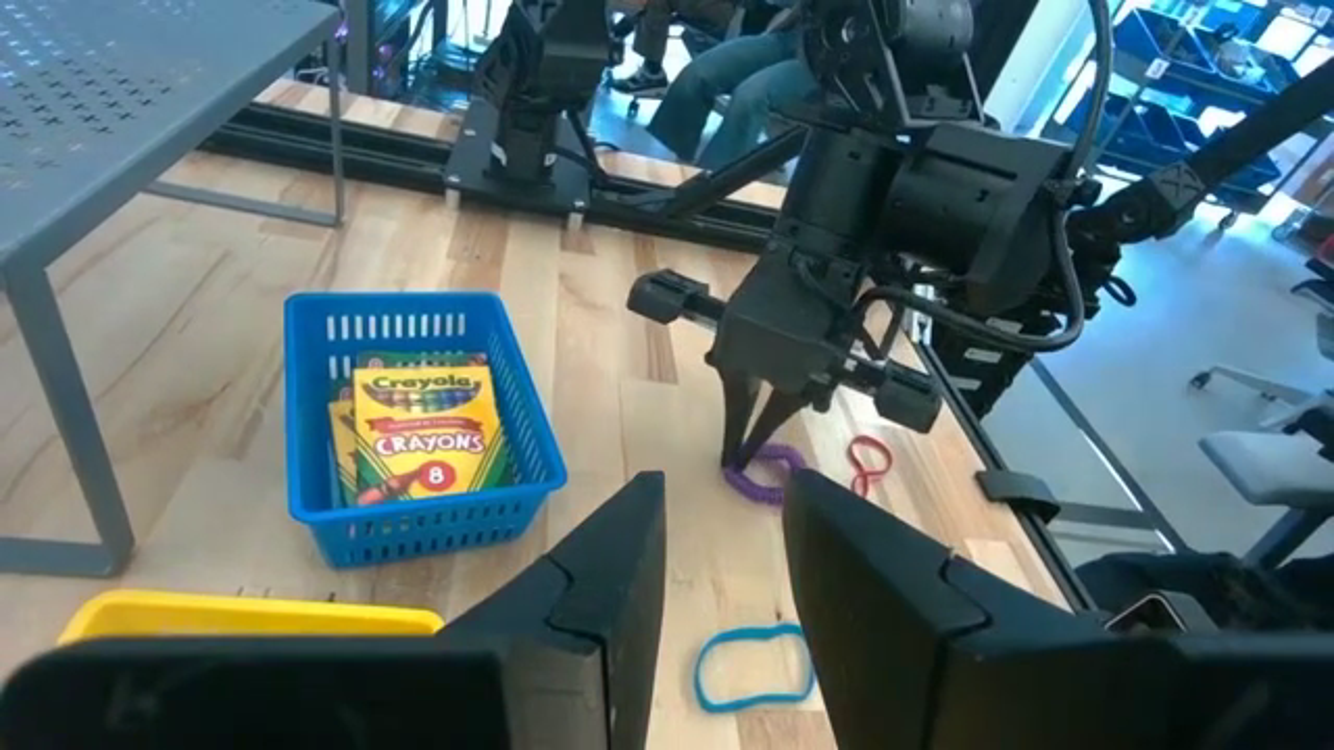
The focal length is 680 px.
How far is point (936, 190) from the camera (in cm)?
30.3
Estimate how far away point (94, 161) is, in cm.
23.5
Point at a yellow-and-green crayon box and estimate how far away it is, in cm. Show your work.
Pixel: (432, 451)
Edge pixels: (358, 436), (503, 433)
Apparent size = sqrt((503 - 358)^2 + (436 - 433)^2) = 145 px
Real size: about 6.9 cm
Distance from the camera = focal length * real size / apparent size = 680 * 6.9 / 145 = 32.4 cm
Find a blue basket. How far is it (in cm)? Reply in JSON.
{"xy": [438, 321], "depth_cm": 39.2}
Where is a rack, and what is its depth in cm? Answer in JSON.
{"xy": [1170, 80], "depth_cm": 357.2}
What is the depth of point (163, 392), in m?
0.357
